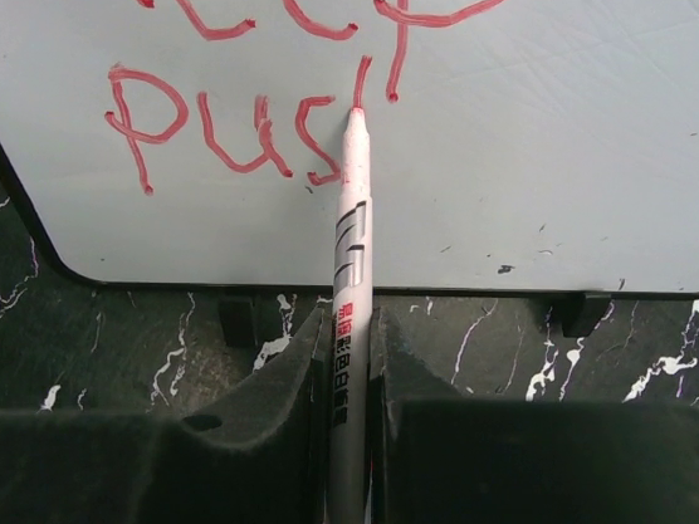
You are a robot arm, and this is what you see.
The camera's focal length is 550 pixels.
What depth would a depth sensor at the camera report for point (x=415, y=292)?
Answer: approx. 24.0 cm
Let me know the depth of point (x=661, y=77).
Answer: approx. 15.6 cm
Work out how far point (x=245, y=326) is from the camera's viewpoint.
Answer: approx. 23.2 cm
